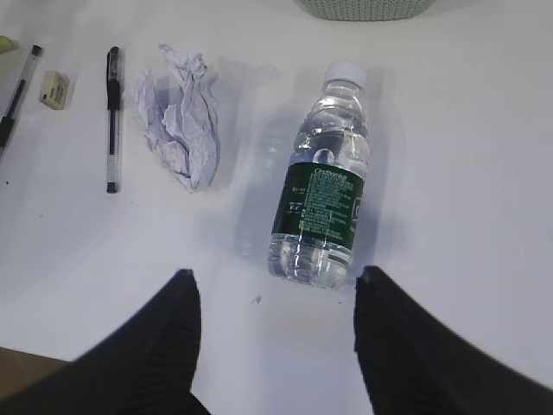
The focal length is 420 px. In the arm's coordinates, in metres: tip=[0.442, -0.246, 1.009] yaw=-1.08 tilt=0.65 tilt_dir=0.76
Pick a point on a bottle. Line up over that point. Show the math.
Bottle: at (315, 218)
Where the gripper would land: (320, 276)
Error right in the picture ≈ -0.002 m
Error up in the picture ≈ 0.039 m
Picture right, in the arm's axes = (cos(yaw), sin(yaw)) = (cos(-1.08), sin(-1.08)) = (0.471, -0.882)
Picture up, in the arm's axes = (-sin(yaw), cos(yaw)) = (0.882, 0.471)
Move = error right × picture right + error up × picture up = -0.002 × (0.471, -0.882) + 0.039 × (0.882, 0.471) = (0.033, 0.020) m
Target = tip + move = (0.442, -0.246) + (0.033, 0.020) = (0.475, -0.226) m
Length of the move = √(0.033² + 0.020²) = 0.039 m
Lined up already (within 0.02 m)? 0.039 ≥ 0.02, so no
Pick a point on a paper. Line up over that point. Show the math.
Paper: at (179, 130)
Where the gripper would land: (320, 276)
Error right in the picture ≈ -0.116 m
Error up in the picture ≈ 0.121 m
Picture right, in the arm's axes = (cos(yaw), sin(yaw)) = (cos(-1.08), sin(-1.08)) = (0.471, -0.882)
Picture up, in the arm's axes = (-sin(yaw), cos(yaw)) = (0.882, 0.471)
Move = error right × picture right + error up × picture up = -0.116 × (0.471, -0.882) + 0.121 × (0.882, 0.471) = (0.052, 0.159) m
Target = tip + move = (0.442, -0.246) + (0.052, 0.159) = (0.494, -0.087) m
Length of the move = √(0.052² + 0.159²) = 0.167 m
Lined up already (within 0.02 m)? 0.167 ≥ 0.02, so no
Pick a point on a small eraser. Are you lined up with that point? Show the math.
Small eraser: at (54, 90)
Where the gripper would land: (320, 276)
Error right in the picture ≈ -0.256 m
Error up in the picture ≈ 0.180 m
Picture right, in the arm's axes = (cos(yaw), sin(yaw)) = (cos(-1.08), sin(-1.08)) = (0.471, -0.882)
Picture up, in the arm's axes = (-sin(yaw), cos(yaw)) = (0.882, 0.471)
Move = error right × picture right + error up × picture up = -0.256 × (0.471, -0.882) + 0.180 × (0.882, 0.471) = (0.038, 0.311) m
Target = tip + move = (0.442, -0.246) + (0.038, 0.311) = (0.480, 0.065) m
Length of the move = √(0.038² + 0.311²) = 0.313 m
Lined up (within 0.02 m)? 0.313 ≥ 0.02, so no
